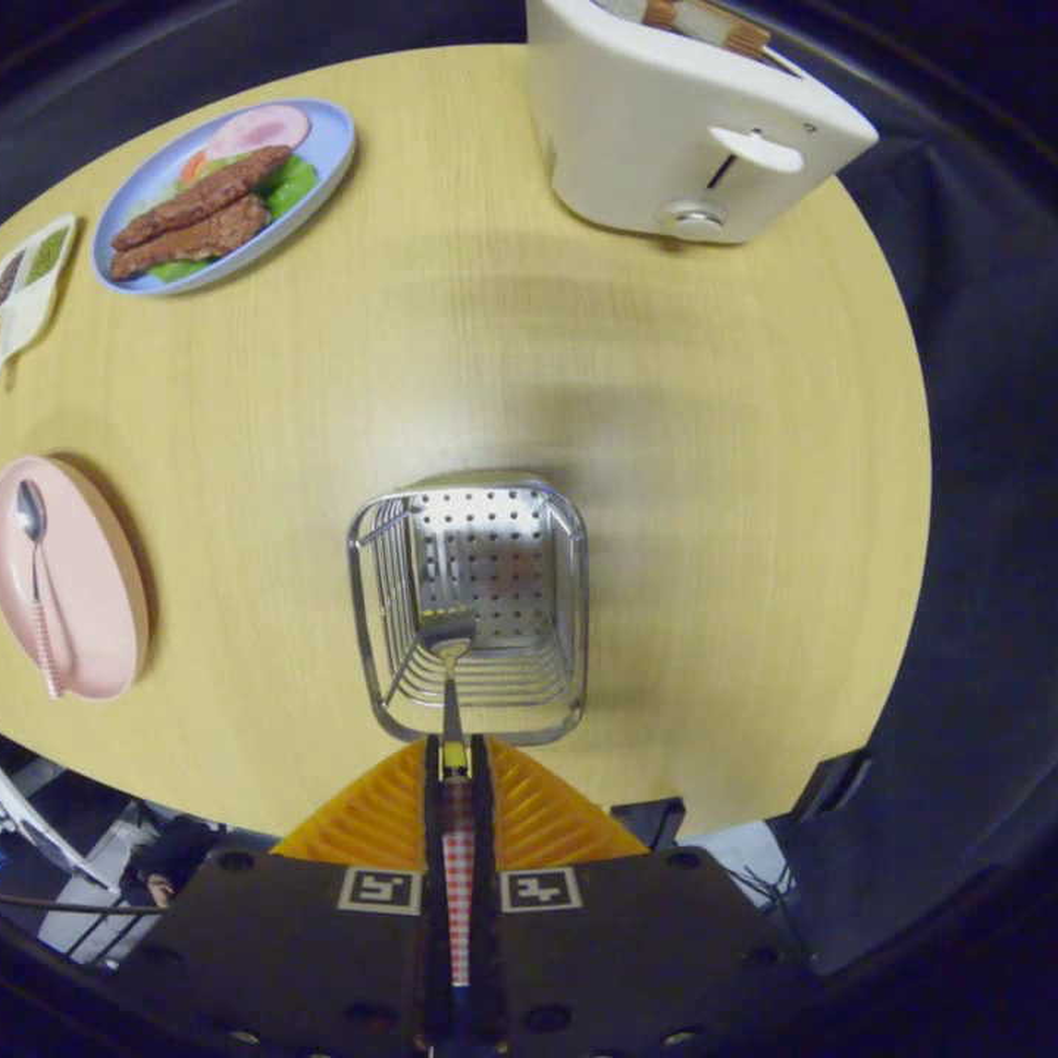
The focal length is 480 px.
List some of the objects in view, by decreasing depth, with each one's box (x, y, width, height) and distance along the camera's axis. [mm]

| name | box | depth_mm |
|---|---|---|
| metal wire basket | [347, 473, 241, 272] | 235 |
| brown grilled meat | [110, 194, 160, 87] | 182 |

